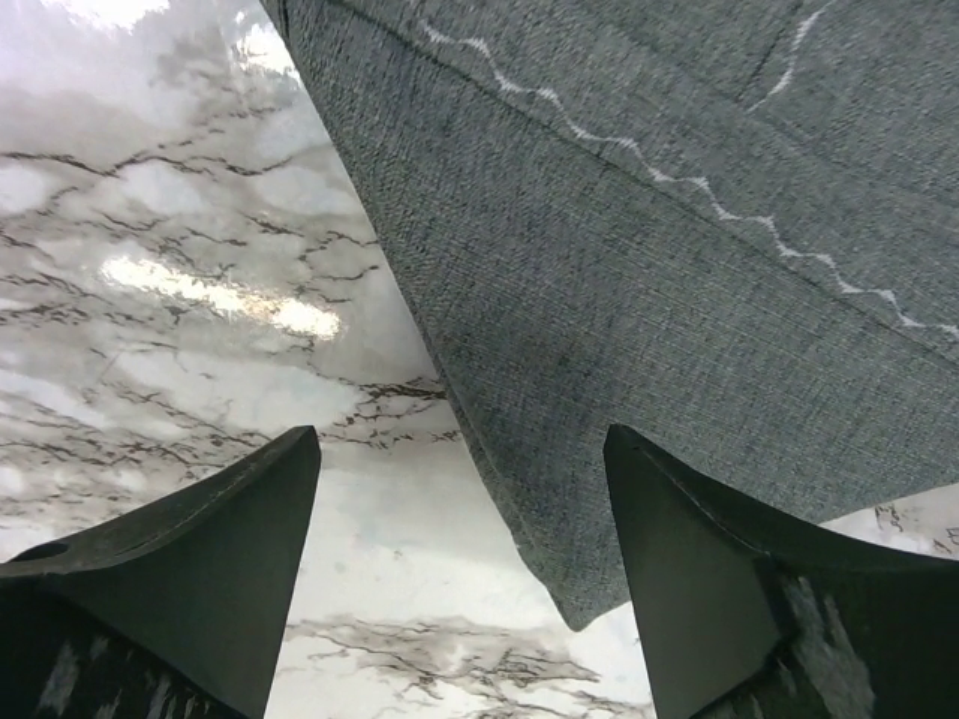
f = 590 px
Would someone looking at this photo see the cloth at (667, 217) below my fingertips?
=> No.
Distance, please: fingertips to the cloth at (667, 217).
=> Measured from the fingertips, the cloth is 7.8 cm away.
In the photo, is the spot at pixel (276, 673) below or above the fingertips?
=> The spot at pixel (276, 673) appears below the fingertips in the photo.
